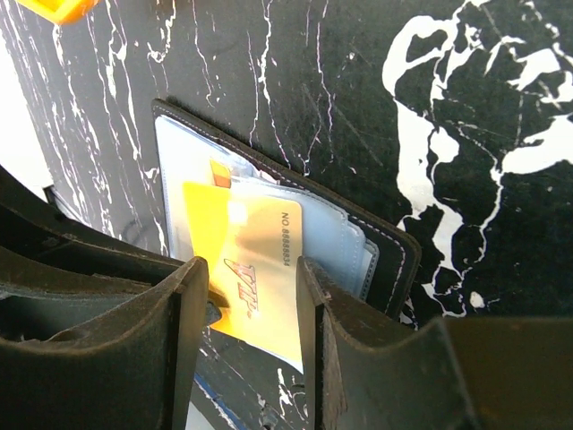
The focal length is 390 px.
Can you tell if the point at x=268, y=148 is closer to the camera than the point at x=20, y=81? True or false?
Answer: true
Can you tell if the point at x=64, y=153 is closer to the camera than the point at x=227, y=341? True or false?
Answer: false
Can you tell if the point at x=110, y=147 is closer to the camera than the point at x=73, y=115? True or false?
Answer: true
please estimate depth for the point at x=218, y=398
(Unit: centimetres)
Answer: Close to 32.5 cm.
what is distance between the point at x=110, y=147 and the point at x=64, y=153
(Unit: centimetres)
Answer: Somewhere around 18.5 cm.
Using depth, how far is the point at x=227, y=341 from the point at x=218, y=398 in centimetres?
Answer: Around 9.9 cm, point to point.
